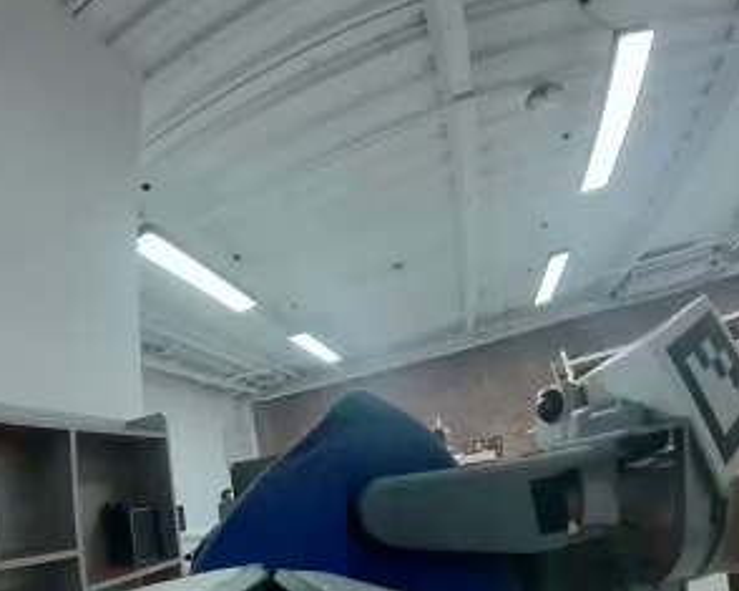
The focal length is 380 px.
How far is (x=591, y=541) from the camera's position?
125mm

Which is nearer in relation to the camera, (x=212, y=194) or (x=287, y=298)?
(x=212, y=194)

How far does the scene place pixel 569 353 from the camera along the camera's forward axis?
5.388 metres

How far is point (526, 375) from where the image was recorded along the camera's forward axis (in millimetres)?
5343

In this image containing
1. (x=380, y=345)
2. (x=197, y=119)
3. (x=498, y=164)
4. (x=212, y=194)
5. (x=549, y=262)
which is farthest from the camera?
(x=380, y=345)

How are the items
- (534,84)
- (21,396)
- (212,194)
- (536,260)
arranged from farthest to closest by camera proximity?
(536,260) → (212,194) → (534,84) → (21,396)

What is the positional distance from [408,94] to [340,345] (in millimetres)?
3637

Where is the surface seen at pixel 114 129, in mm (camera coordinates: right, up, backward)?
(-874, 660, -1179)

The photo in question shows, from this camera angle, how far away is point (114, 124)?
119.2 centimetres

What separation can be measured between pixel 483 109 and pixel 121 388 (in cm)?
255.6

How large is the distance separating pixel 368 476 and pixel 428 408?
546.3 centimetres

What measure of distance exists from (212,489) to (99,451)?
420.9 centimetres

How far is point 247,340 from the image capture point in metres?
4.431

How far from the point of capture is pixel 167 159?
2029mm

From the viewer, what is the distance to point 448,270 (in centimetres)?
416.2

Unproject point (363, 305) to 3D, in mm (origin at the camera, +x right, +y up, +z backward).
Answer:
(-67, -109, -4381)

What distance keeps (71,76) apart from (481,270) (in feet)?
13.150

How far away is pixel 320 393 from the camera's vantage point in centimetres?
518.9

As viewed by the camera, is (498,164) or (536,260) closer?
(498,164)

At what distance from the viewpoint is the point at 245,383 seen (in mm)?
4769

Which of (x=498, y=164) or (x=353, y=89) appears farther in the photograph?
(x=498, y=164)

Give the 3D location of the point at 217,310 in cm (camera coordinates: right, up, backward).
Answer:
(-152.0, -11.4, -365.1)

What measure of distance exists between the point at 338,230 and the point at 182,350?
2314 mm
